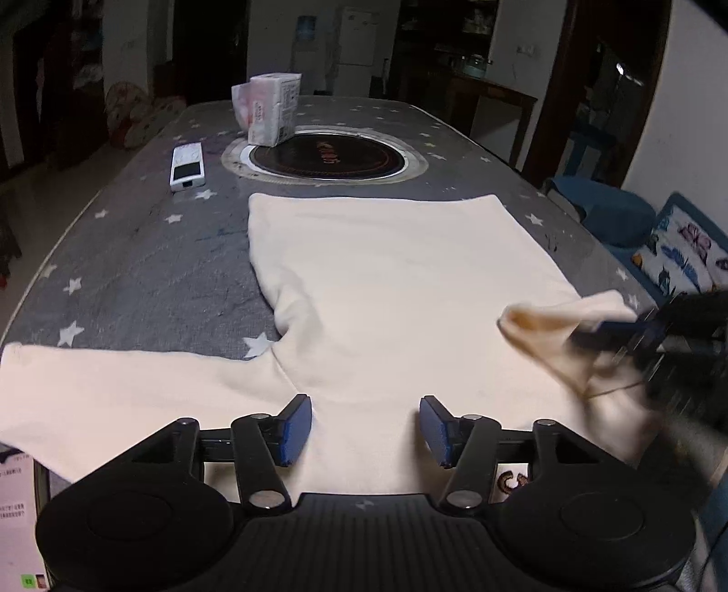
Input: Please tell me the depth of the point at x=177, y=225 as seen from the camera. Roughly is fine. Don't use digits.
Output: Twenty-nine centimetres
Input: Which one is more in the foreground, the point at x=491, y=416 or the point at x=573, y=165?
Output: The point at x=491, y=416
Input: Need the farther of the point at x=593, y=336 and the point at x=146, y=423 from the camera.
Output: The point at x=593, y=336
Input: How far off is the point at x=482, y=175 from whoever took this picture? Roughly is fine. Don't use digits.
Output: Forty-nine centimetres
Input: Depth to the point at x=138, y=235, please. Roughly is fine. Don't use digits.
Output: Twenty-seven centimetres
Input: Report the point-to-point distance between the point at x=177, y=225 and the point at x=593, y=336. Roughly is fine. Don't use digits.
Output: Thirty-seven centimetres
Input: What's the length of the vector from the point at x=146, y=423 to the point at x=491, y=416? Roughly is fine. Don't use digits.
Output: Nineteen centimetres
